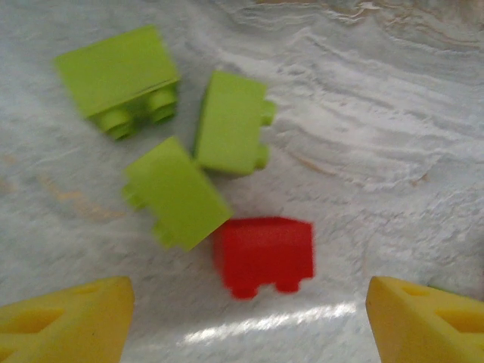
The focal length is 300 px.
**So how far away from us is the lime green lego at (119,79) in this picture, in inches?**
3.5 inches

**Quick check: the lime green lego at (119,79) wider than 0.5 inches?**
Yes

